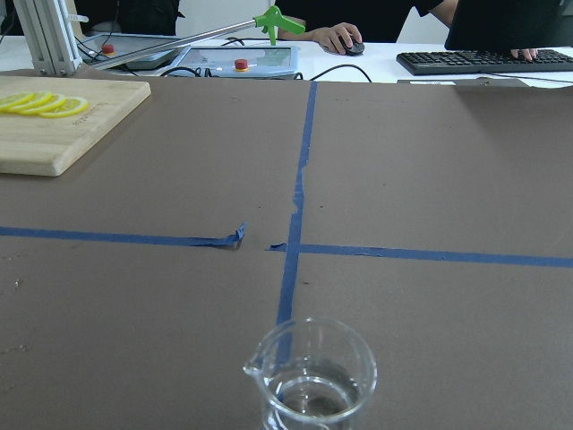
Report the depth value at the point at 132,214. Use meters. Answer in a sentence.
Measured from the camera, the point at 132,214 is 0.357 meters away.
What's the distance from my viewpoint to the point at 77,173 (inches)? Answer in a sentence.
The point at 77,173 sits 16.3 inches from the camera.
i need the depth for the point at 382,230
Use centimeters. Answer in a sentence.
Seen from the camera, the point at 382,230 lies at a depth of 34.0 centimeters.
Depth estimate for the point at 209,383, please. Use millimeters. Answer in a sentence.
The distance from the camera to the point at 209,383 is 227 millimeters.
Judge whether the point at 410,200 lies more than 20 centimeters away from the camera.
yes
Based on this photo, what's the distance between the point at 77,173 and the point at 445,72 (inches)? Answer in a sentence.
Measured point to point, the point at 77,173 and the point at 445,72 are 34.9 inches apart.
